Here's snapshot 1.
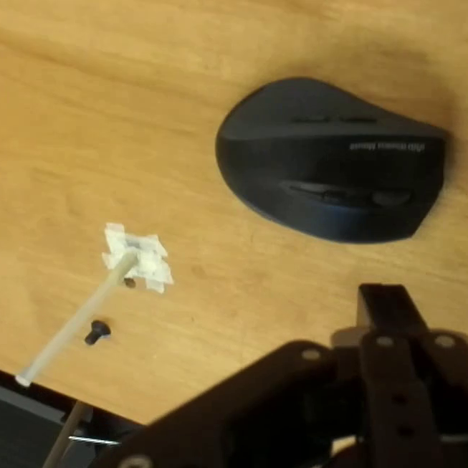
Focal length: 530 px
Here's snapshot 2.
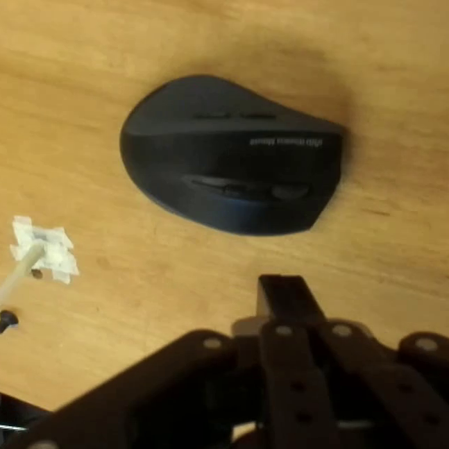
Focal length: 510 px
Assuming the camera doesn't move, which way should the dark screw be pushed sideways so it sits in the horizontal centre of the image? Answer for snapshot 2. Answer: right
